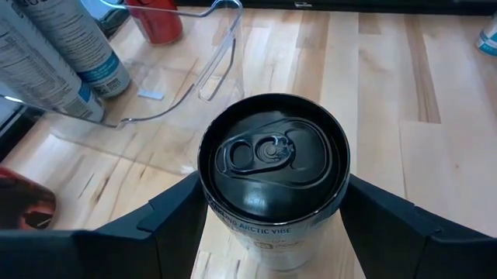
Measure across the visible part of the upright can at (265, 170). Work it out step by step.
Actual span ~ 5.5 cm
Edges: (204, 135), (336, 210)
Apparent span = sqrt((336 - 204)**2 + (210 - 135)**2) = 152 px
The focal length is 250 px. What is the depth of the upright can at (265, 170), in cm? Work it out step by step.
Depth = focal length * actual span / apparent span = 250 * 5.5 / 152 = 9.0 cm
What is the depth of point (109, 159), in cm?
28.7
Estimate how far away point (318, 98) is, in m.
0.307
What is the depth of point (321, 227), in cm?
9.5
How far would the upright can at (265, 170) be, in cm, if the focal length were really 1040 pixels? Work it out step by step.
Depth = focal length * actual span / apparent span = 1040 * 5.5 / 152 = 37.6 cm
